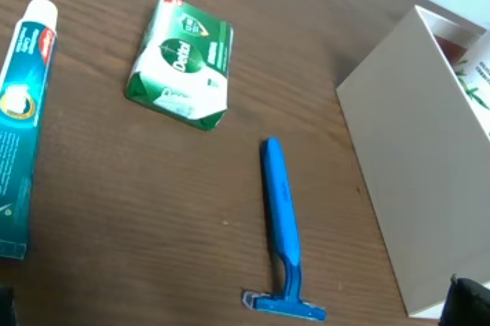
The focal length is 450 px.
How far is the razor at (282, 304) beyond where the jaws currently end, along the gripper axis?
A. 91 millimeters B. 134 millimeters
A.
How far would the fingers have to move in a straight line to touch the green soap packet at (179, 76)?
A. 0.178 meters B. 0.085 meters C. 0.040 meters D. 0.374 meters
A.
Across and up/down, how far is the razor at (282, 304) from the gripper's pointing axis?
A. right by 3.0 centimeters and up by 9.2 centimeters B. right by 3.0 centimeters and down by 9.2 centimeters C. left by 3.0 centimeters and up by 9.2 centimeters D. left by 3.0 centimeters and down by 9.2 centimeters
B.
